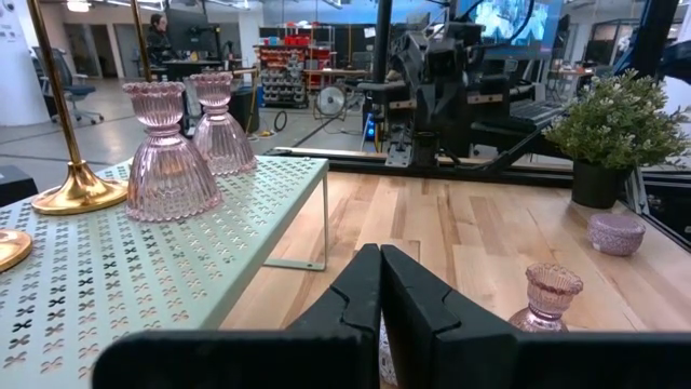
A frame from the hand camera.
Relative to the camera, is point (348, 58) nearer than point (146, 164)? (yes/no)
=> no
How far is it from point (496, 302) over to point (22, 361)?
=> 0.401 m
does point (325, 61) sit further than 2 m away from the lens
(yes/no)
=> yes
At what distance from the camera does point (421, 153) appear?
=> 0.742 m
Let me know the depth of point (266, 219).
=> 0.257 m
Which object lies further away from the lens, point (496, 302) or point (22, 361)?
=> point (496, 302)
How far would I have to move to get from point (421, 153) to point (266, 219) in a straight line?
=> 0.542 m
